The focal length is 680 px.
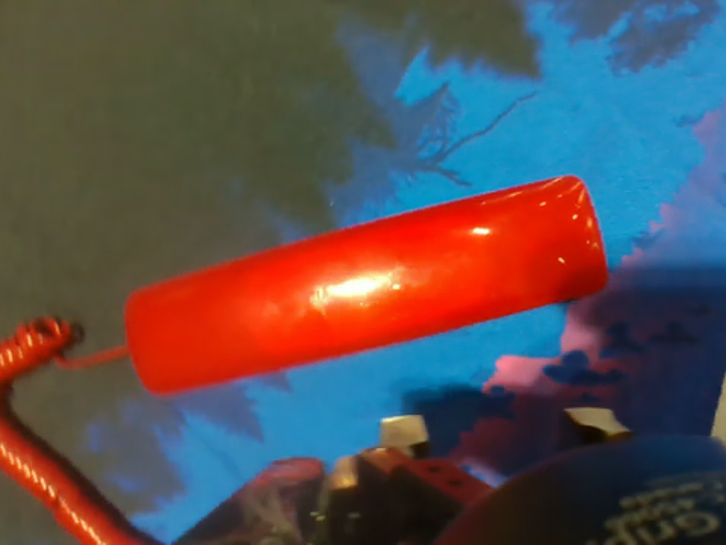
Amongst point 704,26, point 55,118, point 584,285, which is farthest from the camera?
point 55,118

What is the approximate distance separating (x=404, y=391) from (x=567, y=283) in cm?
8.4

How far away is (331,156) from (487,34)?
84 mm

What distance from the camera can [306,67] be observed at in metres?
0.299

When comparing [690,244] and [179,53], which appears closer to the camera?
[690,244]

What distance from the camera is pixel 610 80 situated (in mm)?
286

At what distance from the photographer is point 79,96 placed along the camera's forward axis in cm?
31.0

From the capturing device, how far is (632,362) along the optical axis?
284 millimetres

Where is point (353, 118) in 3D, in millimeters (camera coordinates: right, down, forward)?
(-4, -67, 297)

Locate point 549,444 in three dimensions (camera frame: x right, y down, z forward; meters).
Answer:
(0.079, 0.073, 0.288)

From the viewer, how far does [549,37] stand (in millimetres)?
288

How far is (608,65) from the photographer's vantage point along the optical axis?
0.286m

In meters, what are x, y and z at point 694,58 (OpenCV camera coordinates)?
(0.137, -0.088, 0.282)

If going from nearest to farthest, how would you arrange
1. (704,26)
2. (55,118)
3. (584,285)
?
(584,285)
(704,26)
(55,118)

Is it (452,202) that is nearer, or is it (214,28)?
(452,202)

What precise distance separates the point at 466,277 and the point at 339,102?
0.099m

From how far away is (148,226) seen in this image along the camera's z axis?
30.7 centimetres

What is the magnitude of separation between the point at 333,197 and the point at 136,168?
8.9cm

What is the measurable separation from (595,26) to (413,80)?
0.078 metres

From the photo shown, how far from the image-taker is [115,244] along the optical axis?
1.012 ft

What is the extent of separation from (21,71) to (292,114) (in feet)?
0.410

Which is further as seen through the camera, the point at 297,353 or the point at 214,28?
the point at 214,28

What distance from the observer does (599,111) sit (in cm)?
28.6
